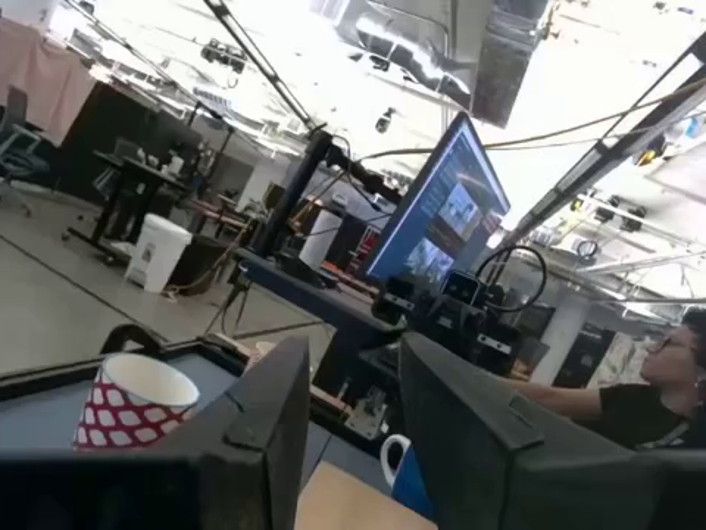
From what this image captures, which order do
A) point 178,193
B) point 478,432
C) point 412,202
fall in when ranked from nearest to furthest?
point 478,432
point 412,202
point 178,193

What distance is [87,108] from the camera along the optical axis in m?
3.681

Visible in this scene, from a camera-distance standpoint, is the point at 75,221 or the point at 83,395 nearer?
the point at 83,395

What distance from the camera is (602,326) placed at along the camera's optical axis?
459.0 cm

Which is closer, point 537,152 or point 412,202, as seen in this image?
point 412,202

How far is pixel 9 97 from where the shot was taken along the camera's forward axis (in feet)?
10.871

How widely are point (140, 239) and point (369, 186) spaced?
260.6cm

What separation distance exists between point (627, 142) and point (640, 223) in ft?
6.570

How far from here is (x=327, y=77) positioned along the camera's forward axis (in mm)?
4508

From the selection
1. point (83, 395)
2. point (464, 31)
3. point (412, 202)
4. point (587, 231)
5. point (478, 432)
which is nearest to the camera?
point (478, 432)

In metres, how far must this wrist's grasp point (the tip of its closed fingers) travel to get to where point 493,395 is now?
0.040

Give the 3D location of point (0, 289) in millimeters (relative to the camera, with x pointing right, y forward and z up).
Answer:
(-1879, 2368, -129)

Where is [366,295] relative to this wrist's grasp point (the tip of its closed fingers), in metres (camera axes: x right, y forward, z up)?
(0.038, 1.376, -0.073)

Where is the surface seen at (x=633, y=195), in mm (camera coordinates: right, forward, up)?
(2483, 4450, 622)

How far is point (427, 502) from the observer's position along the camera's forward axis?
1.887ft

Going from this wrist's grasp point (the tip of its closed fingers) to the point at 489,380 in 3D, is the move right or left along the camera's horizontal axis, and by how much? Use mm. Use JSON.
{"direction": "right", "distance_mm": 22}

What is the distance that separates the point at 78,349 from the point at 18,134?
7.114ft

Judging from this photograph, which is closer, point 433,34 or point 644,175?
point 433,34

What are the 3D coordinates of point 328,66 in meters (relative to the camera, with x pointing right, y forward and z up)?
(-0.237, 4.463, 1.851)

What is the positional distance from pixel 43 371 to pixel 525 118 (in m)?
4.071

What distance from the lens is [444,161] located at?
104.8 cm

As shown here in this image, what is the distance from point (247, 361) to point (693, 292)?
4811mm

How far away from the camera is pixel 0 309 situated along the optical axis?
217.0 cm

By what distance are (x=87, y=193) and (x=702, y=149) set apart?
478.4 centimetres

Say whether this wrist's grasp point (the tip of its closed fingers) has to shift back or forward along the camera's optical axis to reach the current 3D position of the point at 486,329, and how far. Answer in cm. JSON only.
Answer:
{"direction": "forward", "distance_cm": 50.6}

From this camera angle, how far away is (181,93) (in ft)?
15.303

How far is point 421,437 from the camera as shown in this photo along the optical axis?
0.298 feet
